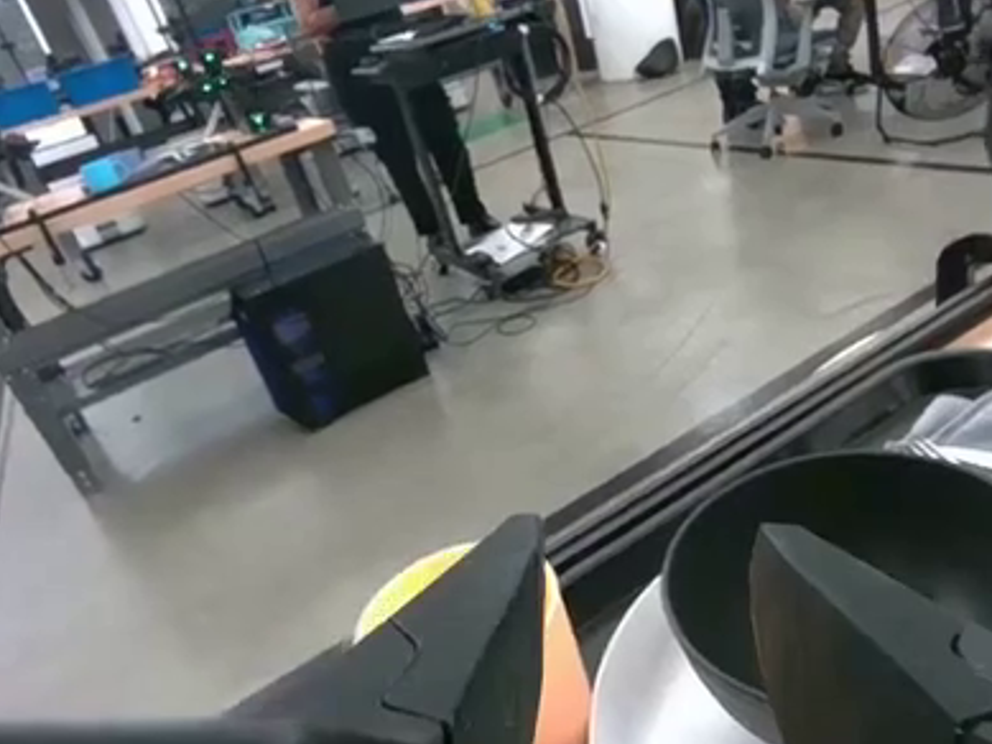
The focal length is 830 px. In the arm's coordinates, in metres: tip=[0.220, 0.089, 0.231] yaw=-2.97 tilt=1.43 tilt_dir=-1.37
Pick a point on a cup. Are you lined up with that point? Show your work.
Cup: pixel (562, 696)
Spot straight below the gripper: below the image
Offset right in the image ≈ -0.048 m
Offset up in the image ≈ 0.148 m
Image right, in the arm's axes = (cos(yaw), sin(yaw)) = (cos(-2.97), sin(-2.97)) = (-0.985, -0.171)
Image up, in the arm's axes = (-sin(yaw), cos(yaw)) = (0.171, -0.985)
Move = offset right × image right + offset up × image up = -0.048 × (-0.985, -0.171) + 0.148 × (0.171, -0.985) = (0.073, -0.138) m
Goal = tip + move = (0.220, 0.089) + (0.073, -0.138) = (0.293, -0.049) m
Distance to move = √(0.073² + (-0.138)²) = 0.156 m
Lined up (within 0.02 m)? 0.156 ≥ 0.02, so no
